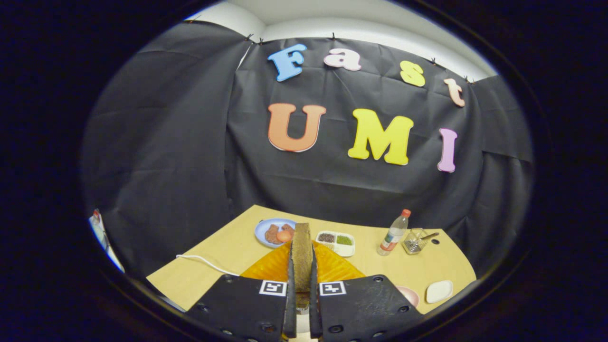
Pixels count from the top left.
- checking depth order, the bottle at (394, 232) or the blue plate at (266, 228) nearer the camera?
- The bottle, by the look of it.
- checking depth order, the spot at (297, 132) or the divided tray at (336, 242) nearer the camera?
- The divided tray at (336, 242), by the look of it.
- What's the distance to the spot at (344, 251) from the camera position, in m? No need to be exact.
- I'd estimate 0.48 metres.
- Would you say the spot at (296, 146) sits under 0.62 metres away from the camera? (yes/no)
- No.
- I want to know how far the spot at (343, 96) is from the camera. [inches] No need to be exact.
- Its depth is about 29 inches.
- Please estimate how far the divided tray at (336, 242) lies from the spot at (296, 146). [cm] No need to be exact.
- Around 58 centimetres, point to point.
